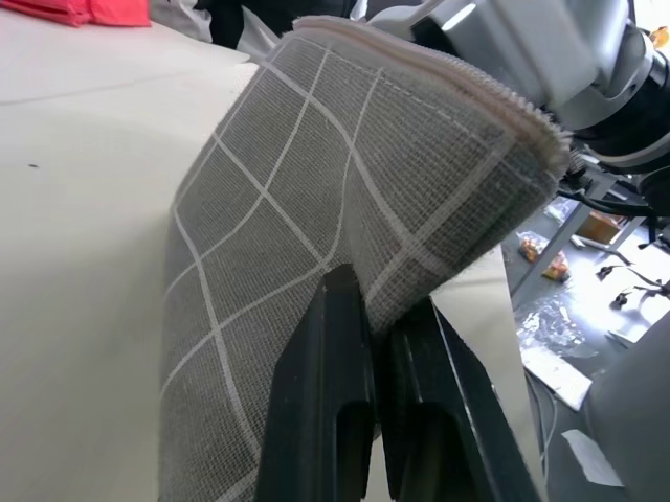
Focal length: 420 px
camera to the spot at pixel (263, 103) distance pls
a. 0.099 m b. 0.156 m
b
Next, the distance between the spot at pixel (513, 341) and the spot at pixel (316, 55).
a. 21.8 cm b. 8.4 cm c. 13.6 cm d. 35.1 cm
a
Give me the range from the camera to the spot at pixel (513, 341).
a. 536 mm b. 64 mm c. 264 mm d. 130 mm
c
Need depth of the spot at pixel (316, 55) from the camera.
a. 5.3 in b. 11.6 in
a
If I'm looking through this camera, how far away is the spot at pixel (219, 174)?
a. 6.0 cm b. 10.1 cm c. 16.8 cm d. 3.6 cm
c
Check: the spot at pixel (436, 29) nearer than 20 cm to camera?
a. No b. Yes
b
